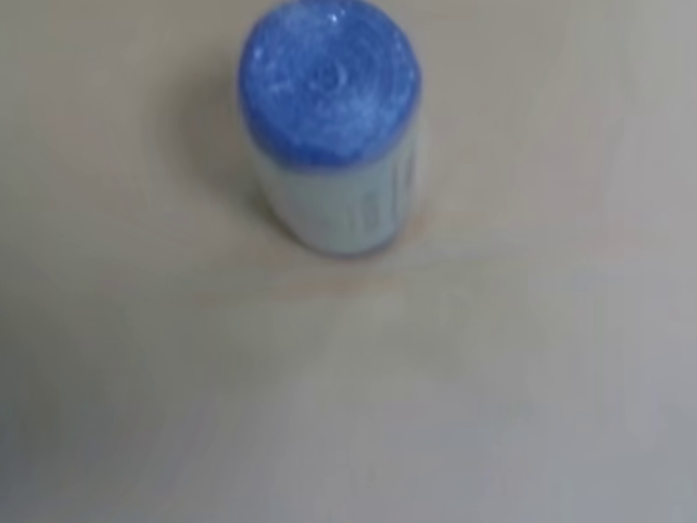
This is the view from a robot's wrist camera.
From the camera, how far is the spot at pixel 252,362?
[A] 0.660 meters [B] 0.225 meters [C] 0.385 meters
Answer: [C]
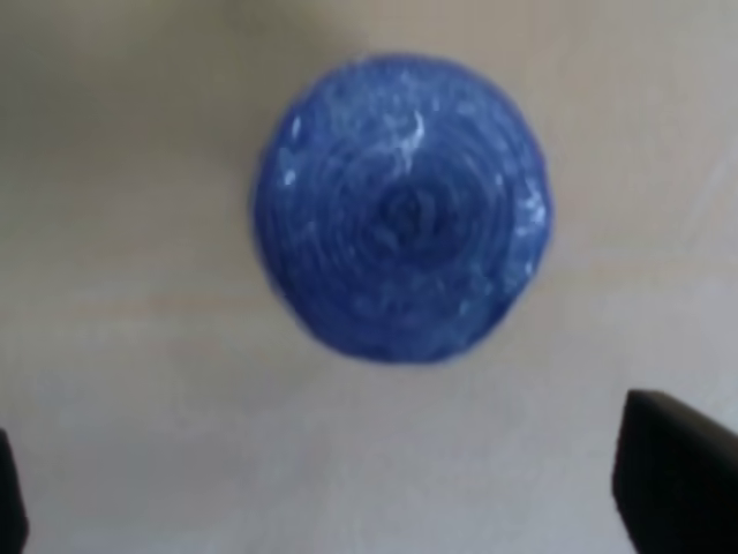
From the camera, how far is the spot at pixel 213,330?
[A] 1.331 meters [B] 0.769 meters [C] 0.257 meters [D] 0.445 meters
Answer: [C]
